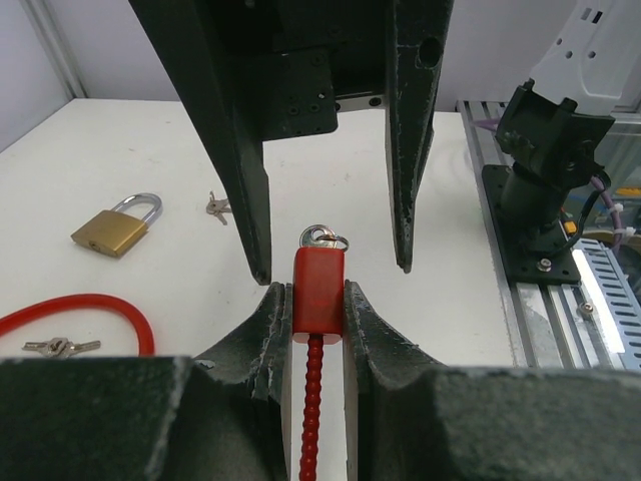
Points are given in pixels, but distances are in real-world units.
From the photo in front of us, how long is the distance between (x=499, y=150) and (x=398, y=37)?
1.640 feet

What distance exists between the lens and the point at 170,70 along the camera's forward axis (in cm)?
13.2

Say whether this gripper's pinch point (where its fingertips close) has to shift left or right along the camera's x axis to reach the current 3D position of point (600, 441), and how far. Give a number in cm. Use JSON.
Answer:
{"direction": "right", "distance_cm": 2.2}

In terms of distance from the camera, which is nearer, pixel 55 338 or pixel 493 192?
pixel 55 338

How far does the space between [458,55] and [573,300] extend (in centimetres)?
44.6

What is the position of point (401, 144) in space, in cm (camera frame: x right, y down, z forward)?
(2.8, -3.5, 13.8)

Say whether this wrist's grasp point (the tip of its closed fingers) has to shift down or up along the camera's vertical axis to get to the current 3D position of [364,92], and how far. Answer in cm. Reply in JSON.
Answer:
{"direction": "up", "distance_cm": 8.8}

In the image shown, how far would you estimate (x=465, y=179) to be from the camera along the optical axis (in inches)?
20.12

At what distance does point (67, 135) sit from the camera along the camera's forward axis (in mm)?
626

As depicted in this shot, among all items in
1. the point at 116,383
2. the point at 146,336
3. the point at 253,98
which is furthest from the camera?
the point at 146,336

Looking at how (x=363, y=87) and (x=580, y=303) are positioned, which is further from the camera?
(x=580, y=303)

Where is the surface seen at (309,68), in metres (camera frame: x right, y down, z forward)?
(-0.005, -0.073, 0.162)

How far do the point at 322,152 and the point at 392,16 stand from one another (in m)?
0.45

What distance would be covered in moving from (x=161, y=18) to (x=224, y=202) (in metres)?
0.37

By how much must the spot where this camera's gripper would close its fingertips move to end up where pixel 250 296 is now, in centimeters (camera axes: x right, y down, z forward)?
(-6.9, 3.3, 23.6)

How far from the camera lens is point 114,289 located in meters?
0.40

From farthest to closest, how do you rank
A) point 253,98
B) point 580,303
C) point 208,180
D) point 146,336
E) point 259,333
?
1. point 208,180
2. point 580,303
3. point 146,336
4. point 253,98
5. point 259,333

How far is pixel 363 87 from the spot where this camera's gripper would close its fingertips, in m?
0.10

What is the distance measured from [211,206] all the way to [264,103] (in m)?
0.33

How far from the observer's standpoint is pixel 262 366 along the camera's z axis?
72 millimetres

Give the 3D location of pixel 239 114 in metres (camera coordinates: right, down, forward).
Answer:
(-0.032, -0.051, 0.155)

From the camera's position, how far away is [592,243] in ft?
1.41

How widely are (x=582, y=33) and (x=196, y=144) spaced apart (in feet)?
1.60

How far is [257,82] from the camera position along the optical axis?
0.17m

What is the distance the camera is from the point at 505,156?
55.2 cm

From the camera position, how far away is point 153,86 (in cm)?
73.5

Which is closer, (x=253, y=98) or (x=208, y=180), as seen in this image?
(x=253, y=98)
